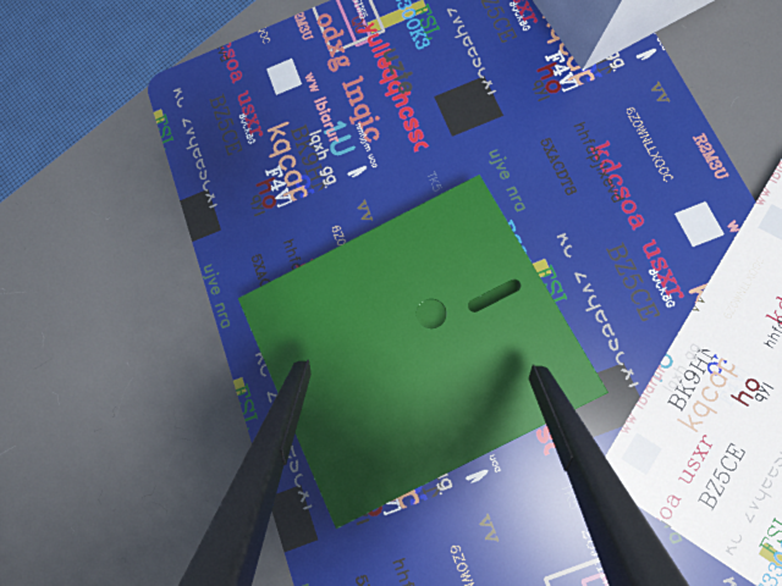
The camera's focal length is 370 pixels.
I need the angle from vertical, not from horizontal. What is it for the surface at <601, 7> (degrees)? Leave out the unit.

0

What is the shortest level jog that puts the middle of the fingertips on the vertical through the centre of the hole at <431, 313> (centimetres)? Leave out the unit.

2.4

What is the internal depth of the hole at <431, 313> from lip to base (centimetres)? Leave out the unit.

0.3

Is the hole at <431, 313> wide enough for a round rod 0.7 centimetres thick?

Yes

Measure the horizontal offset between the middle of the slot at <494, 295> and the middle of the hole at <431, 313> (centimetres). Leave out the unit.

2.9

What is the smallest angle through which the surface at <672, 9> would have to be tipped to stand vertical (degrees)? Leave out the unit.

0

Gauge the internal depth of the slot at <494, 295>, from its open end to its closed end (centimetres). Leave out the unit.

0.7

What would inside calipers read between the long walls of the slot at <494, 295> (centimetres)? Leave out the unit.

0.6

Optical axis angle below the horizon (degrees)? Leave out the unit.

80

